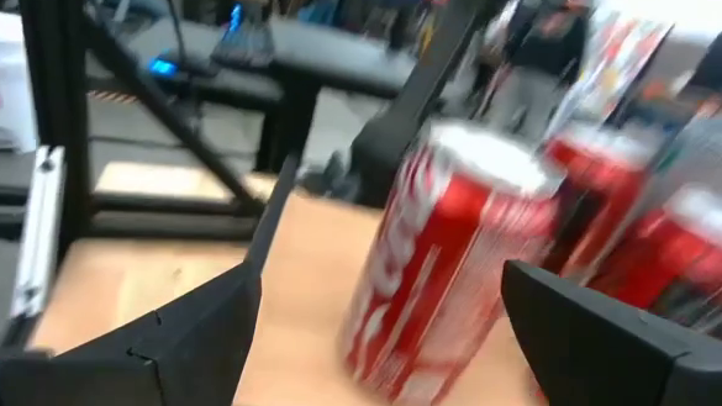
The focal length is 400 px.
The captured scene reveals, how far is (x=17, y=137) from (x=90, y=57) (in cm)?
200.3

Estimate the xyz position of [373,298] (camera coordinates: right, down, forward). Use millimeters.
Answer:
(6, 44, 184)

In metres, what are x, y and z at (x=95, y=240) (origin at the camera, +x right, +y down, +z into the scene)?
(-0.294, 0.041, 0.430)

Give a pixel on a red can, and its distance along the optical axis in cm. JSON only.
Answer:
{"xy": [452, 265], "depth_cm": 15.5}

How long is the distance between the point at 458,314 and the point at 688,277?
0.299 ft

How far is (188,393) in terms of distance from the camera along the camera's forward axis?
0.067 metres

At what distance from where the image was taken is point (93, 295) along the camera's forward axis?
36.9 centimetres

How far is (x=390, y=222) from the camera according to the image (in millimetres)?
174

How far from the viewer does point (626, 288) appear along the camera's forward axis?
18.2 centimetres

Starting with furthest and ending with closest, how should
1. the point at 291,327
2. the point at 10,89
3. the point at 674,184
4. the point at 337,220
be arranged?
1. the point at 10,89
2. the point at 337,220
3. the point at 674,184
4. the point at 291,327

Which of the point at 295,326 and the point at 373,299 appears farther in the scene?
the point at 295,326

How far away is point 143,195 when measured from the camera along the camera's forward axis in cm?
48.7

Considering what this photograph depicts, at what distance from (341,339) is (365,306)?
0.123 ft

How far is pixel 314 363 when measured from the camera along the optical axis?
0.666ft

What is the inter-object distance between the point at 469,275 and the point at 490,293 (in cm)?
1.4

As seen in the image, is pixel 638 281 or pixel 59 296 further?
pixel 59 296

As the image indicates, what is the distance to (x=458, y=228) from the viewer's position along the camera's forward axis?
149 millimetres

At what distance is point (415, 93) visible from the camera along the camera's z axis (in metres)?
0.502
